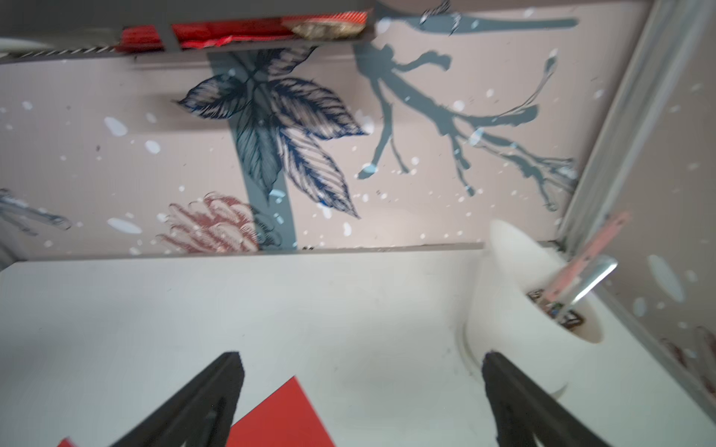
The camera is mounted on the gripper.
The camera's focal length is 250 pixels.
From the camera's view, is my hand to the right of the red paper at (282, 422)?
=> yes
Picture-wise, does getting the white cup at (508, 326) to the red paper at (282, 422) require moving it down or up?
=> down
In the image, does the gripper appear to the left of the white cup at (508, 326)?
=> yes
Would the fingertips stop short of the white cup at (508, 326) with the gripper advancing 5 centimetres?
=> yes
